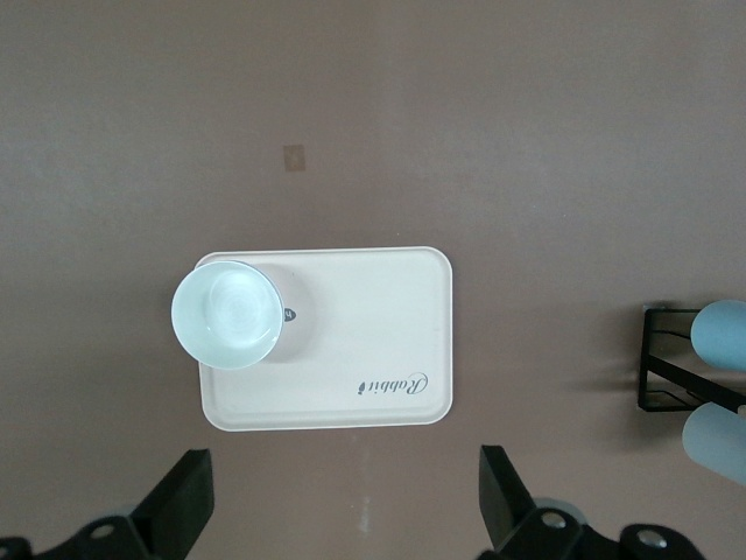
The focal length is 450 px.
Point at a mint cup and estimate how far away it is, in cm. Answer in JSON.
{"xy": [226, 306], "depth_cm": 53.0}
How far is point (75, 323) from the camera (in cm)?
54.4
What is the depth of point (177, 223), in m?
0.532
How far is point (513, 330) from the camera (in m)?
0.561
